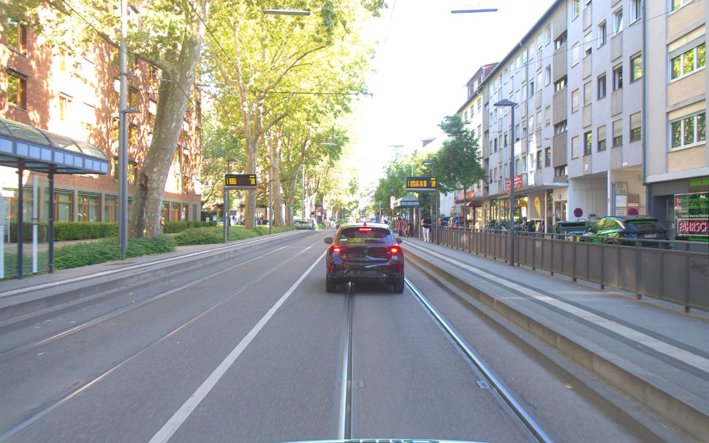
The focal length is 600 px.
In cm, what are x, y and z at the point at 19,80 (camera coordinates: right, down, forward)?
(-1925, -738, 3366)

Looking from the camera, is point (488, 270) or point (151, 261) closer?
point (488, 270)

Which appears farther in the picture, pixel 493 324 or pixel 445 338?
pixel 493 324

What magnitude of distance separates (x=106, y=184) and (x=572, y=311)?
4397cm

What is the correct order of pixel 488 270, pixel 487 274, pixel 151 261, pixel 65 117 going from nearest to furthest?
pixel 487 274, pixel 488 270, pixel 151 261, pixel 65 117

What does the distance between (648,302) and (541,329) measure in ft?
9.95

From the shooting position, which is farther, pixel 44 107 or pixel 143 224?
pixel 44 107

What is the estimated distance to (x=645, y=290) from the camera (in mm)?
9639

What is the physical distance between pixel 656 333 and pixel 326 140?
61246mm

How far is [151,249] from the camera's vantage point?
68.9 feet

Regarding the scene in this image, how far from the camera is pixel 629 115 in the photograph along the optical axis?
97.8ft

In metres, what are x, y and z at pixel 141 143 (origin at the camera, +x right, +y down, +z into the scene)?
(-19.53, -6.31, 53.18)

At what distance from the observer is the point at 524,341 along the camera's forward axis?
724 cm

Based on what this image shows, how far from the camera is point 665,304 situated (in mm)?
8932

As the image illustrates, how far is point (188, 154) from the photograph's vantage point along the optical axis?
226 feet

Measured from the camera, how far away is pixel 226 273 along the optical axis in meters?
17.3

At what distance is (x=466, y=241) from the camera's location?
24965 millimetres

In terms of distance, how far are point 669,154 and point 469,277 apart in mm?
17827

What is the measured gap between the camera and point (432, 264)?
17.2 meters

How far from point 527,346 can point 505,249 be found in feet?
38.8

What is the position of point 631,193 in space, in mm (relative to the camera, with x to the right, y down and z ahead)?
(14500, -1227, 31851)

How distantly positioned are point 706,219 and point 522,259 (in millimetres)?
15250

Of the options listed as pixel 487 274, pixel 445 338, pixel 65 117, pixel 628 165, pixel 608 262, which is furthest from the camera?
pixel 65 117
